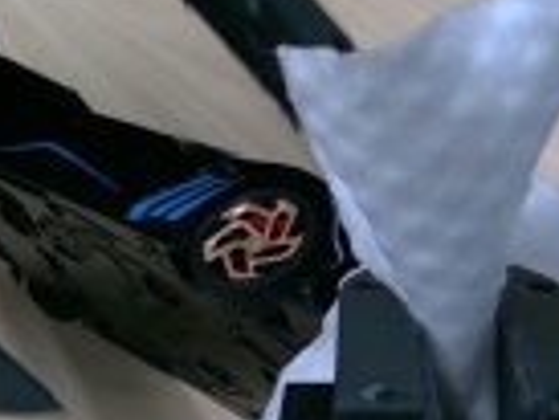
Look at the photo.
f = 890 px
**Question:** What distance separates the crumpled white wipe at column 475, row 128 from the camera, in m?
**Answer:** 0.085 m.

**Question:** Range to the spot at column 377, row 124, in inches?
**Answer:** 3.4 in.

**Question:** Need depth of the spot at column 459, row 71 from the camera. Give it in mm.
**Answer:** 84 mm.

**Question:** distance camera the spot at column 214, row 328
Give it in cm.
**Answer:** 16.1 cm.

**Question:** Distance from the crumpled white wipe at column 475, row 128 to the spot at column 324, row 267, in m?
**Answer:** 0.047 m.

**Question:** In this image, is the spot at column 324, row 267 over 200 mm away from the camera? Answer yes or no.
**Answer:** No.

